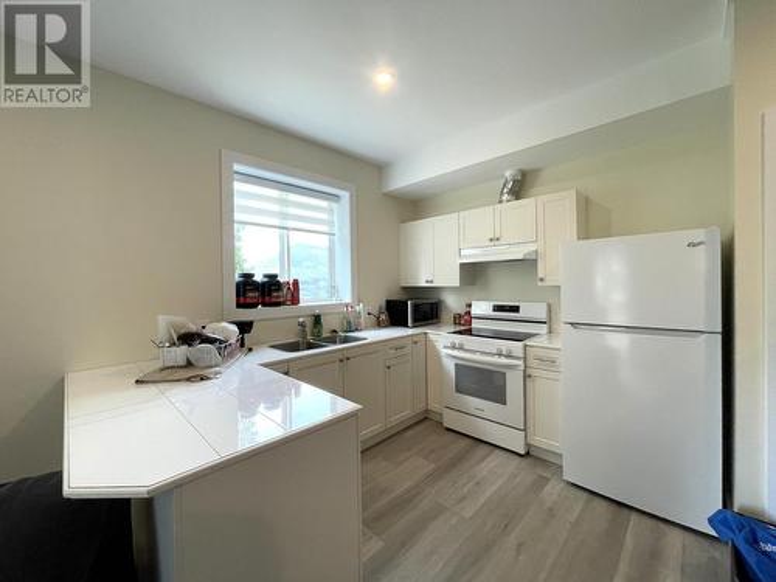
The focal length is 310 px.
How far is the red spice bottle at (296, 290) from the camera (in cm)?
274.6
